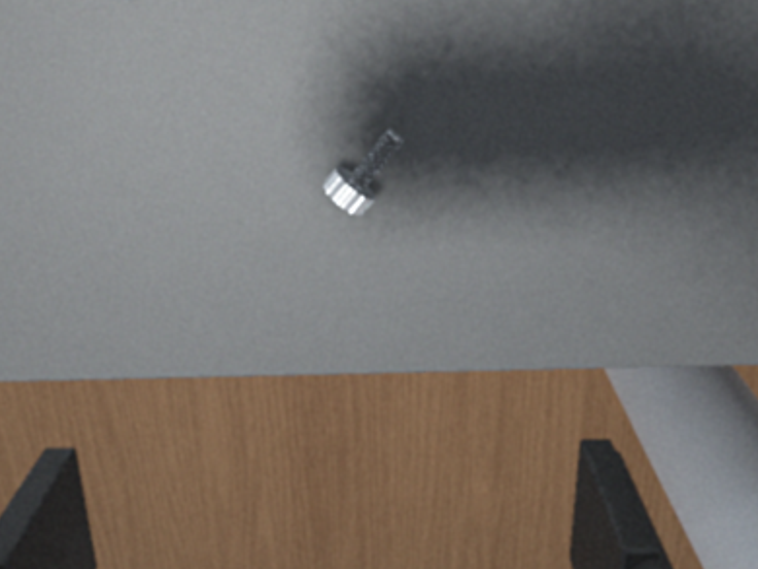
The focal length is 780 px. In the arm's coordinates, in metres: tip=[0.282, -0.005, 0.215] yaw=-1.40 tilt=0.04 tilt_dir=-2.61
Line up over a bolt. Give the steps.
Bolt: pixel (358, 179)
Going straight down, the gripper lands at: (352, 177)
Gap right in the picture ~ 0.003 m
Gap up in the picture ~ -0.001 m
Picture right, in the arm's axes = (cos(yaw), sin(yaw)) = (cos(-1.40), sin(-1.40)) = (0.170, -0.985)
Picture up, in the arm's axes = (-sin(yaw), cos(yaw)) = (0.985, 0.170)
Move = gap right * picture right + gap up * picture up = 0.003 * (0.170, -0.985) + (-0.001) * (0.985, 0.170) = (0.000, -0.003) m
Goal = tip + move = (0.282, -0.005) + (0.000, -0.003) = (0.282, -0.008) m
Distance to move = sqrt(0.000**2 + (-0.003)**2) = 0.003 m
Lined up to begin with (within 0.02 m)? 0.003 < 0.02, so yes
